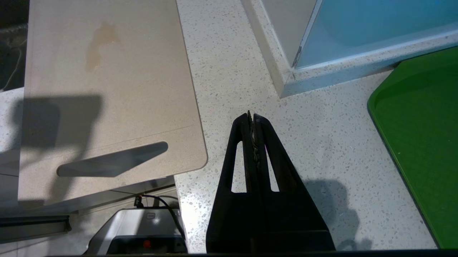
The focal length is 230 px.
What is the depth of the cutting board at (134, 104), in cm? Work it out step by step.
Actual span ≈ 27.0 cm
Endpoints: (24, 104), (196, 104)
Span in pixels = 196 - 24 = 172 px
Distance from the camera = focal length × actual span / span in pixels = 230 × 27.0 / 172 = 36.1 cm
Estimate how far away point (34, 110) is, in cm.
34.4
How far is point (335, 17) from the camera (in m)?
0.224
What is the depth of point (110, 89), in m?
0.350
